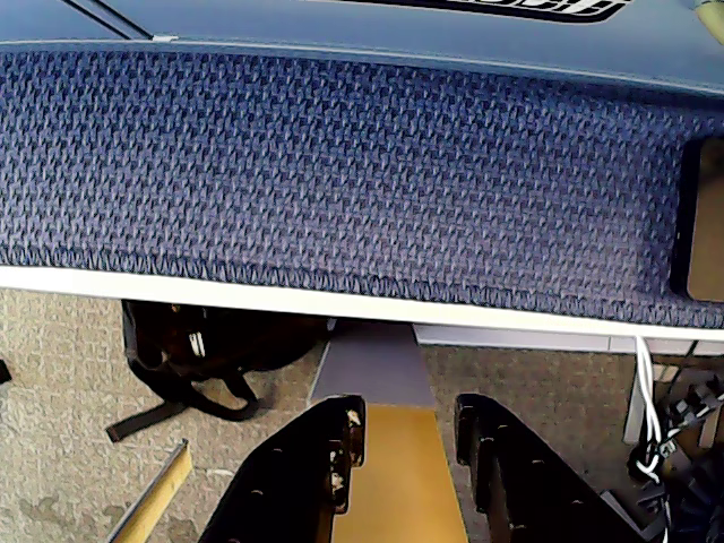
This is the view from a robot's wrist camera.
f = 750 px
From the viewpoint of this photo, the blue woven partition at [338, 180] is 28cm away.
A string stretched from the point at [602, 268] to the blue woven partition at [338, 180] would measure 11cm.
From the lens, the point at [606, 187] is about 28cm away.
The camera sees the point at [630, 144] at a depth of 28cm.
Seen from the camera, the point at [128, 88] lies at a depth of 27cm.
